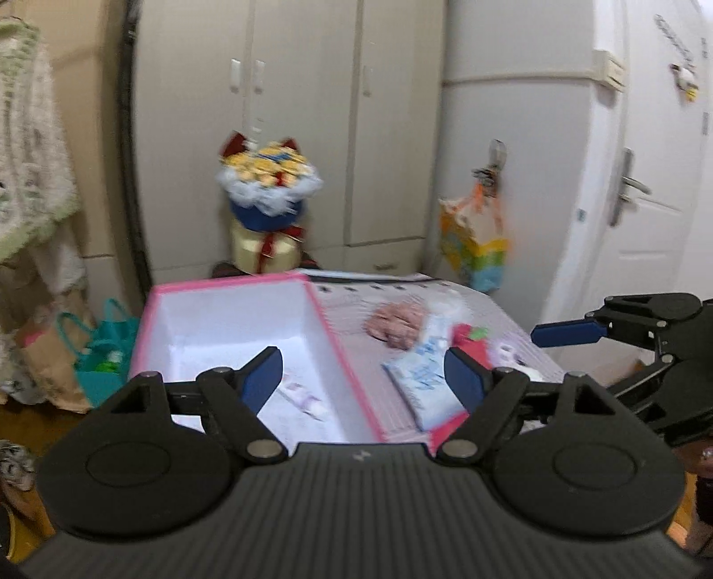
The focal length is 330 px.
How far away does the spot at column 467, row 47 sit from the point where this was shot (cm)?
Around 94.8 cm.
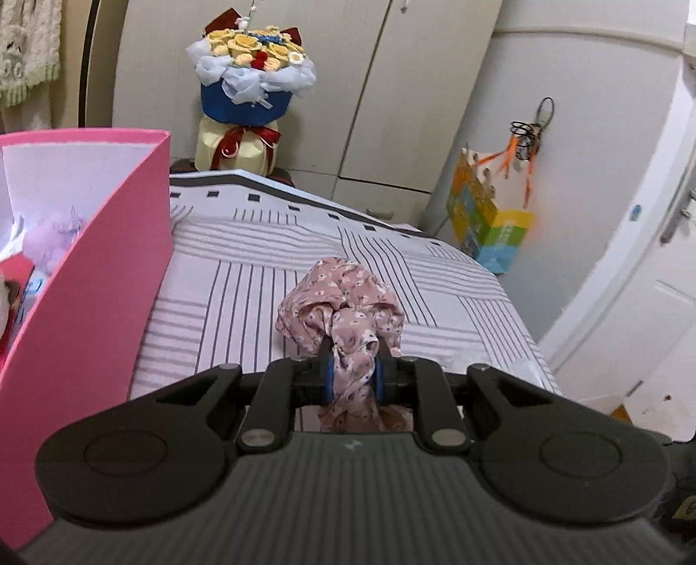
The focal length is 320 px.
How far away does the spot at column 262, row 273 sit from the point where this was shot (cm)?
Around 28.6 cm.
